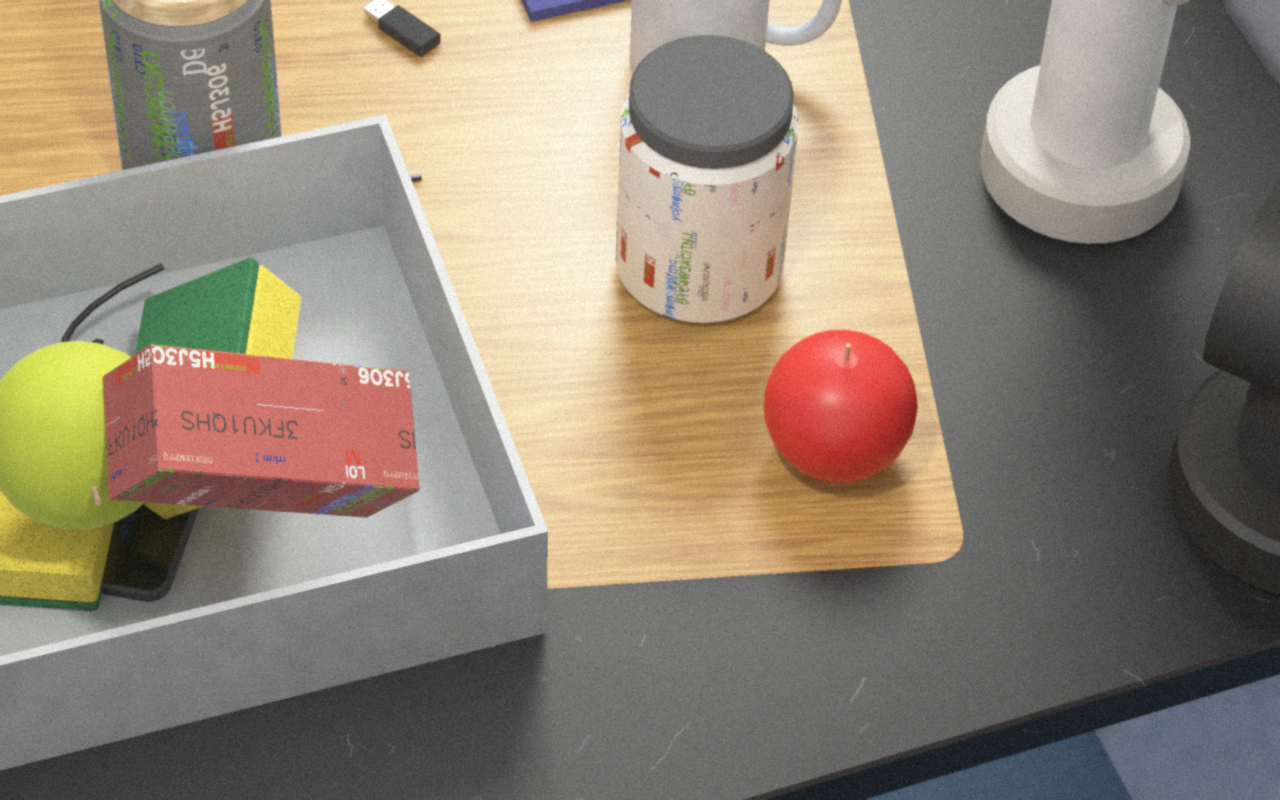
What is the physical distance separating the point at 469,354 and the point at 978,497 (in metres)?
0.248

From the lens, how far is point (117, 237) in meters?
1.492

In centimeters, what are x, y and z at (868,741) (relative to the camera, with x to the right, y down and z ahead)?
(10.0, 14.9, 136.6)

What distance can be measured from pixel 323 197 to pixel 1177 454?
426mm

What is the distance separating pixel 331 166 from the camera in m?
1.502

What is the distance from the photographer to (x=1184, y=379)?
1.504 m

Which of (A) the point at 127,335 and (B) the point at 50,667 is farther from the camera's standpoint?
(A) the point at 127,335

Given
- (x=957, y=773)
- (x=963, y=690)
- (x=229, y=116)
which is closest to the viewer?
(x=963, y=690)

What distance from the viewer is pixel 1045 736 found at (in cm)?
139.5

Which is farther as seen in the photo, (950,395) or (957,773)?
(957,773)

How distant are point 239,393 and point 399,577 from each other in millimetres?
104

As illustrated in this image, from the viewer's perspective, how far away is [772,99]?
4.732 ft

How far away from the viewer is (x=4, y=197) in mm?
1452

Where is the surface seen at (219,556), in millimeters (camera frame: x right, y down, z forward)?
(-190, 71, 1414)

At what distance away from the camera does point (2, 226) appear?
1462 mm

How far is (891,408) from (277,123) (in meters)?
0.340

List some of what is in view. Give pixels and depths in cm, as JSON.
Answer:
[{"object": "jar", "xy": [705, 178], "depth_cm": 143.4}]

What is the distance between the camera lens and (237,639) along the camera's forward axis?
1326 mm
